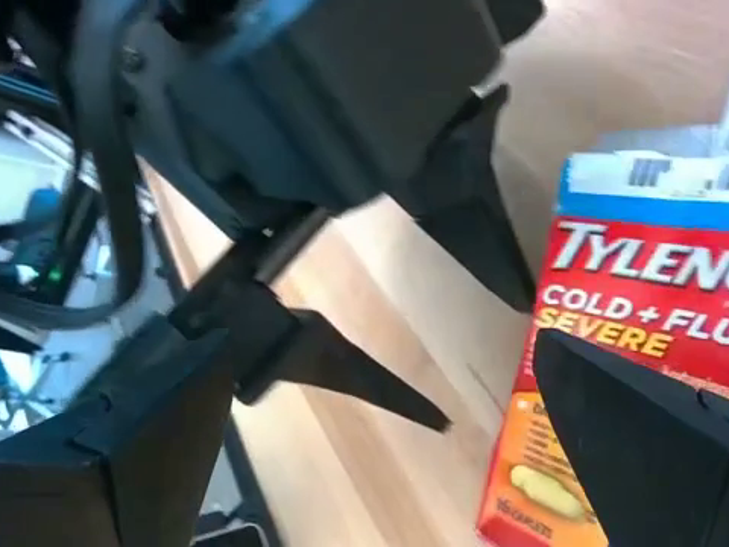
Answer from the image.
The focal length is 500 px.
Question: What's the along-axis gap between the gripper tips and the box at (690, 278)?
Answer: 0.025 m

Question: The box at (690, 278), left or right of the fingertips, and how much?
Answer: 0.078 m right

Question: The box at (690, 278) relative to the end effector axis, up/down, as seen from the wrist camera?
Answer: 0.009 m up

